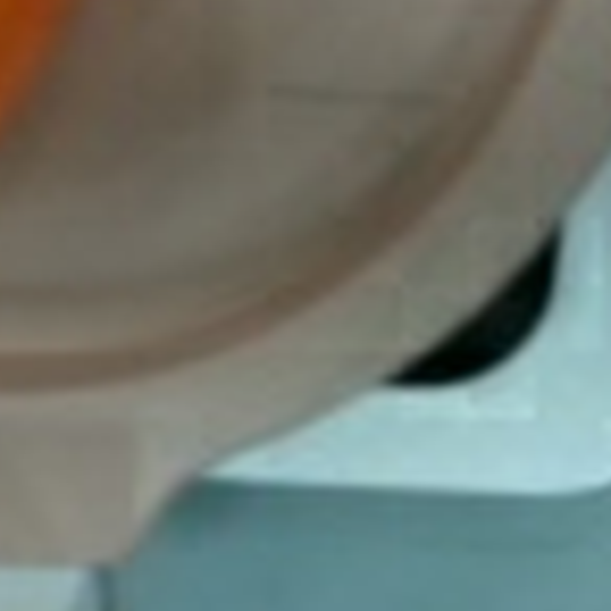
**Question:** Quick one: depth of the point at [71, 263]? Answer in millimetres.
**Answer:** approximately 128 millimetres

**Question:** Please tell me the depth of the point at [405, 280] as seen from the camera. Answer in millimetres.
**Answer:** approximately 116 millimetres

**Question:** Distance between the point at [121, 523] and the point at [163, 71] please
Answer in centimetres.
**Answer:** approximately 4.6 centimetres

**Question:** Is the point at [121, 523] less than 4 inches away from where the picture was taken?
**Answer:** no

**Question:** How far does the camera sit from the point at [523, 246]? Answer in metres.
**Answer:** approximately 0.114 metres

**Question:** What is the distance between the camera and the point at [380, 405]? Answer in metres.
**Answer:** approximately 0.146 metres

